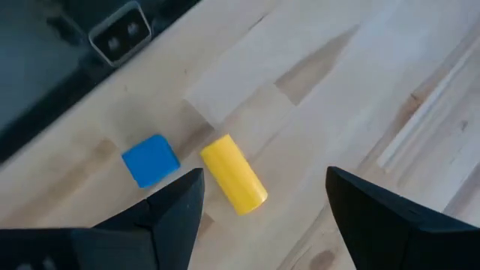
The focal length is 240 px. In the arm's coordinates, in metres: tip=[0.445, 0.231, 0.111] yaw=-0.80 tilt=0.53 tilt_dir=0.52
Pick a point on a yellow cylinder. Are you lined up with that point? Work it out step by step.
Yellow cylinder: pixel (241, 184)
Going straight down, the gripper lands at: (242, 175)
Offset right in the image ≈ -0.001 m
Offset up in the image ≈ -0.007 m
Image right, in the arm's axes = (cos(yaw), sin(yaw)) = (cos(-0.80), sin(-0.80)) = (0.697, -0.717)
Image up, in the arm's axes = (-sin(yaw), cos(yaw)) = (0.717, 0.697)
Move = offset right × image right + offset up × image up = -0.001 × (0.697, -0.717) + (-0.007) × (0.717, 0.697) = (-0.006, -0.004) m
Target = tip + move = (0.445, 0.231) + (-0.006, -0.004) = (0.439, 0.227) m
Length of the move = √((-0.006)² + (-0.004)²) = 0.007 m
Lined up (within 0.02 m)? 0.007 < 0.02, so yes
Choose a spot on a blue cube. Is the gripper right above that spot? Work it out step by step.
Blue cube: pixel (151, 160)
Going straight down, the gripper lands at: (242, 175)
Offset right in the image ≈ -0.068 m
Offset up in the image ≈ 0.010 m
Image right, in the arm's axes = (cos(yaw), sin(yaw)) = (cos(-0.80), sin(-0.80)) = (0.697, -0.717)
Image up, in the arm's axes = (-sin(yaw), cos(yaw)) = (0.717, 0.697)
Move = offset right × image right + offset up × image up = -0.068 × (0.697, -0.717) + 0.010 × (0.717, 0.697) = (-0.040, 0.056) m
Target = tip + move = (0.445, 0.231) + (-0.040, 0.056) = (0.405, 0.287) m
Length of the move = √((-0.040)² + 0.056²) = 0.069 m
Lined up (within 0.02 m)? 0.069 ≥ 0.02, so no
